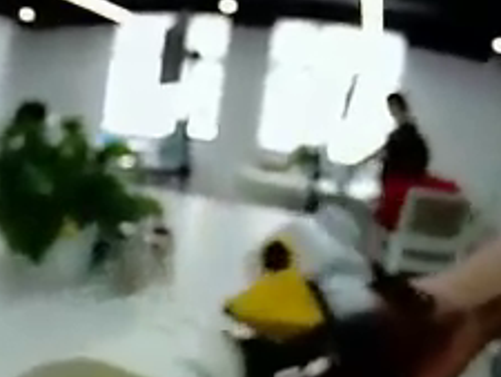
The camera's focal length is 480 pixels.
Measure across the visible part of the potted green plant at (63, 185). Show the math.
Physical size ~ 28.3 cm
Edge pixels: (4, 238), (115, 140)
Size in the image = sqrt((115 - 4)**2 + (238 - 140)**2) = 148 px
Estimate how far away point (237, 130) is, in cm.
562.3
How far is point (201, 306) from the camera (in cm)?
88.1
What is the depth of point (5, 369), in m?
0.569
